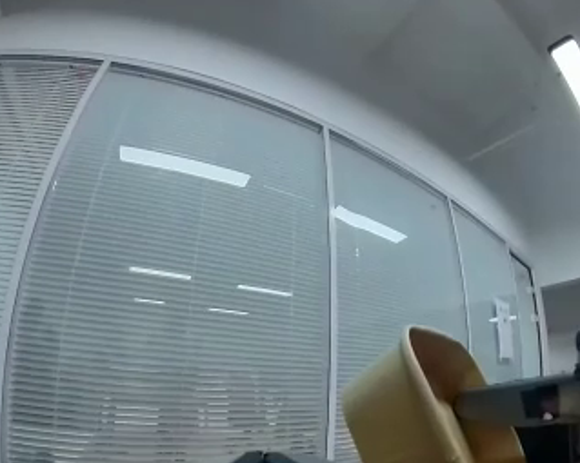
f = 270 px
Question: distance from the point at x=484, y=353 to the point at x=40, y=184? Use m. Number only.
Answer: 2.55

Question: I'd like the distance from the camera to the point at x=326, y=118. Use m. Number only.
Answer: 1.65

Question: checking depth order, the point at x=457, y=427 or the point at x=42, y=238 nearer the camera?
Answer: point at x=457, y=427

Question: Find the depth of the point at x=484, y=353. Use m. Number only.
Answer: 1.58

